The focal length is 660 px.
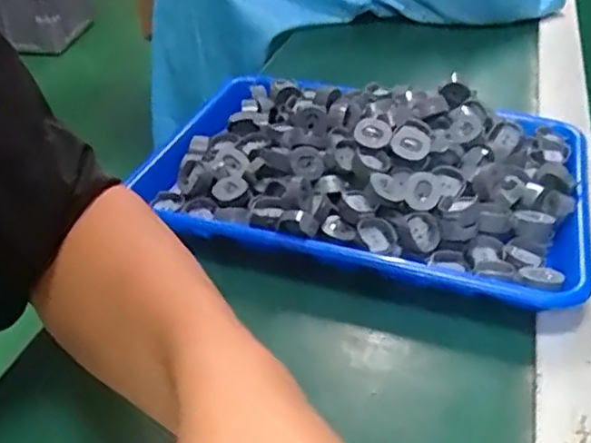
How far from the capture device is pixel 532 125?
58.0 cm

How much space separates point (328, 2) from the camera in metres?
0.89

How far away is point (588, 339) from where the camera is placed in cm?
41.1

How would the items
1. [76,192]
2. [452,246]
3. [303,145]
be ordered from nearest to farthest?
[76,192], [452,246], [303,145]

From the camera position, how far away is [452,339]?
421 millimetres

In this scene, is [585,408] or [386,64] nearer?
[585,408]

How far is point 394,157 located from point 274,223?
4.20 inches

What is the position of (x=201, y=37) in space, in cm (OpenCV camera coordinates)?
(-13.9, -27.1, 98.1)

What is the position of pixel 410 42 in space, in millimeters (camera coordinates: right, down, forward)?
(153, -238, 881)

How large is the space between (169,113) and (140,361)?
94.9 cm

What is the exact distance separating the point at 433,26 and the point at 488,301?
0.54m

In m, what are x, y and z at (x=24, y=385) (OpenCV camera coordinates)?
(-0.151, 0.091, 0.371)

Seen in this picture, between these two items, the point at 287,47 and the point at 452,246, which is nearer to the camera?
the point at 452,246

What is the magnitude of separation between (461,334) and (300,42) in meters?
0.57

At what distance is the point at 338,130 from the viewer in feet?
1.78

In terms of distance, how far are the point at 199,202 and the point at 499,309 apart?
233mm

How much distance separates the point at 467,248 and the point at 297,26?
52.8 cm

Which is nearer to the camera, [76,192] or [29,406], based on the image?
[76,192]

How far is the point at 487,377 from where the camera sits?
0.40 meters

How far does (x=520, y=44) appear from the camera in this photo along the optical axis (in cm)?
82.2

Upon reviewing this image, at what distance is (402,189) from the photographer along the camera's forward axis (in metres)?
0.48

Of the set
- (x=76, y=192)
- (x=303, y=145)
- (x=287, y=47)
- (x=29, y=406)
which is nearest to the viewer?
(x=76, y=192)

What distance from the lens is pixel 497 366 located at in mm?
402
